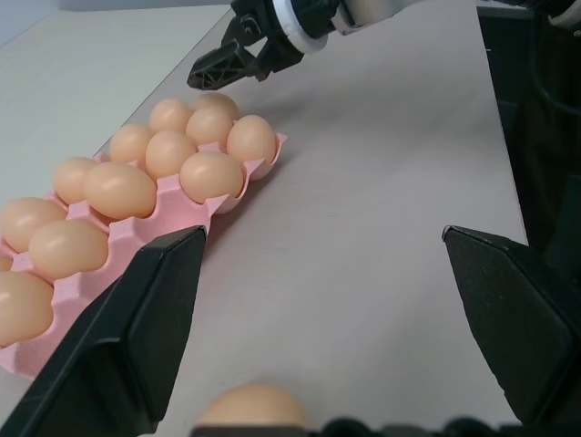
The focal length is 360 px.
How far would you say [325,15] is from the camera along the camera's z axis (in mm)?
251

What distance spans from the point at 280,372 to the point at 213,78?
0.245 metres

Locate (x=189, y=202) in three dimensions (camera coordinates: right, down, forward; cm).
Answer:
(-7.2, -1.2, 25.6)

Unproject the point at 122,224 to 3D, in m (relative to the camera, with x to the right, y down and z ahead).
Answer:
(-0.110, 0.004, 0.235)

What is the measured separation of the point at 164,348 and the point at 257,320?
0.489 ft

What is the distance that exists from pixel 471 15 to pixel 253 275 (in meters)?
0.463

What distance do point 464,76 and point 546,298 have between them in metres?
0.374

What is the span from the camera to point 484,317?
0.276ft

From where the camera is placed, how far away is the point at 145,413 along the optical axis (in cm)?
6.7

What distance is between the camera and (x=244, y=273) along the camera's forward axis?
0.793ft

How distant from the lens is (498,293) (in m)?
0.078

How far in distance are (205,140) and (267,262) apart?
11.8 centimetres

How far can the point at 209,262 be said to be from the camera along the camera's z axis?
253mm

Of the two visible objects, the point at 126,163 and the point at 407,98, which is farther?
the point at 407,98

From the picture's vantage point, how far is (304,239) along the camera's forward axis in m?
0.254

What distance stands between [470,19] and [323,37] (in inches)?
12.02

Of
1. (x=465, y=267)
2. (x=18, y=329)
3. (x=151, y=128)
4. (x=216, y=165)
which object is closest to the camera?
(x=465, y=267)

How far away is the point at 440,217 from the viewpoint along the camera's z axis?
250 millimetres

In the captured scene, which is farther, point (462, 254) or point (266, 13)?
point (266, 13)

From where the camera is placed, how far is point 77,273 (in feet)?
0.704

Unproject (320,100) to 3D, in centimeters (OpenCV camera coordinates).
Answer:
(3.1, -12.2, 37.4)

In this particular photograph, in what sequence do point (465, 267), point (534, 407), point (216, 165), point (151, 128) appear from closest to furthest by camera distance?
point (534, 407) < point (465, 267) < point (216, 165) < point (151, 128)

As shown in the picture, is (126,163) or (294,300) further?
(126,163)
